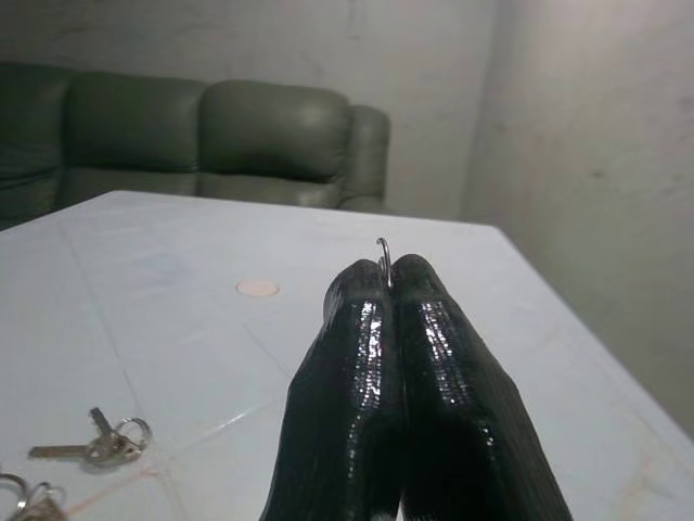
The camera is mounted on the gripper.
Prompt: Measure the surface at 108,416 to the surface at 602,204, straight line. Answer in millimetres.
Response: Around 862 millimetres.

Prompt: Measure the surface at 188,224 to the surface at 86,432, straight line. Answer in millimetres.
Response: Around 524 millimetres.

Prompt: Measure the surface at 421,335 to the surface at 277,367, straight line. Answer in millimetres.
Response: Around 317 millimetres.

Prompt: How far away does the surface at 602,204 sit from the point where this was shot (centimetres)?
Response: I'd say 83.2 centimetres.

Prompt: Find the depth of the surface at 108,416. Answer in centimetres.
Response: 29.7 centimetres from the camera.

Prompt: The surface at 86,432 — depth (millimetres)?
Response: Somewhere near 282 millimetres.

